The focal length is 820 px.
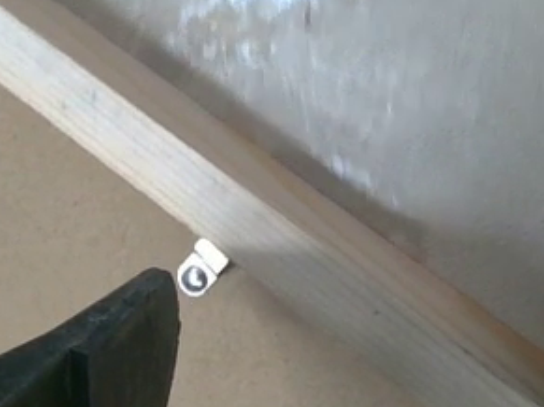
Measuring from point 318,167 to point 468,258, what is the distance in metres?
0.04

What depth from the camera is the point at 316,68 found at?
0.16 metres

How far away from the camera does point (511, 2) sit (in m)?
0.14

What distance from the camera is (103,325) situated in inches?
4.56

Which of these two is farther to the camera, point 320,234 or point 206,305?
point 206,305

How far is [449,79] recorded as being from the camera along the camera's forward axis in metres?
0.15

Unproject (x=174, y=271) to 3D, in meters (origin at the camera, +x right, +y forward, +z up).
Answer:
(-0.020, 0.180, -0.015)

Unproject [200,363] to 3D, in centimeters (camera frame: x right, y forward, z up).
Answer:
(-1.5, 18.0, -3.5)

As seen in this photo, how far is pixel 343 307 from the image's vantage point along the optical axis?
0.507ft

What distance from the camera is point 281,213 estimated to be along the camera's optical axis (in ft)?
0.51

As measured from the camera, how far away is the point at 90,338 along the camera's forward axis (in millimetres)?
111

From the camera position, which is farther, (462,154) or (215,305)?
(215,305)

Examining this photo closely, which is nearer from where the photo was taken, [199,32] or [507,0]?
[507,0]

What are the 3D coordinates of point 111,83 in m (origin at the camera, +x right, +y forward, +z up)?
(-0.032, 0.168, 0.024)

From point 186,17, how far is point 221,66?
0.01 m

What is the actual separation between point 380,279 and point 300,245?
0.054ft

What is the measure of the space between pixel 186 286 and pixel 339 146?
0.04 metres

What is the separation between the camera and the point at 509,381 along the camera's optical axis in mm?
143

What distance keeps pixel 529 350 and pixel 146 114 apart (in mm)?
87

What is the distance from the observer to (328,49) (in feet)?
0.53

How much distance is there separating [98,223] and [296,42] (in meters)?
0.06
